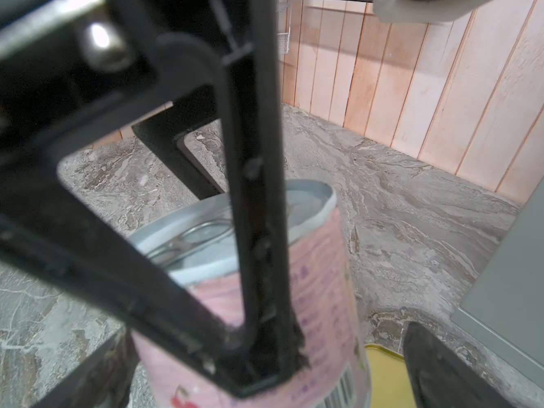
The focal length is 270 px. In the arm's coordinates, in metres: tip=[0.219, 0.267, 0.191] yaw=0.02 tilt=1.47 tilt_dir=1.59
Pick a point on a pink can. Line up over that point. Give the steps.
Pink can: at (321, 402)
Where the gripper would land: below the picture
Offset right in the picture: about 0.015 m
Offset up in the picture: about -0.022 m (as if seen from straight overhead; perspective puts the point's pixel above the landing spot)
Picture right, in the arm's axes = (cos(yaw), sin(yaw)) = (cos(0.02), sin(0.02)) = (1.000, 0.020)
Picture up, in the arm's axes = (-sin(yaw), cos(yaw)) = (-0.020, 1.000)
Move = offset right * picture right + offset up * picture up = 0.015 * (1.000, 0.020) + (-0.022) * (-0.020, 1.000) = (0.015, -0.022) m
New position = tip + move = (0.219, 0.267) + (0.015, -0.022) = (0.234, 0.245) m
Length of the move = sqrt(0.015^2 + (-0.022)^2) = 0.027 m
Lined up already (within 0.02 m)? 0.027 >= 0.02, so no
